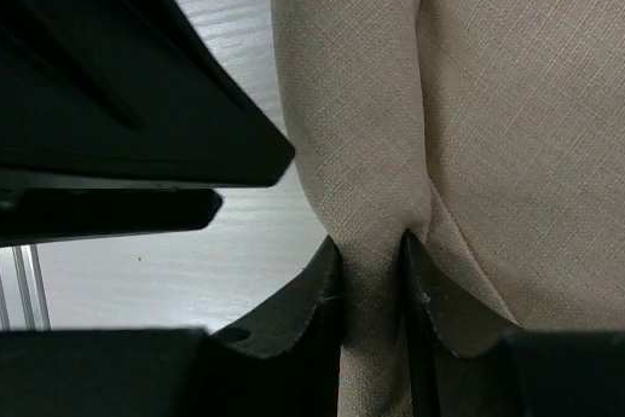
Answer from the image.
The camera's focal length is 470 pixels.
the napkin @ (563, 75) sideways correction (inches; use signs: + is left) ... -2.0
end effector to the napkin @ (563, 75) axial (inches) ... 0.8
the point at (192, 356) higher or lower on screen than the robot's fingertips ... lower
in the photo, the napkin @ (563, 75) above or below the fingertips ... above
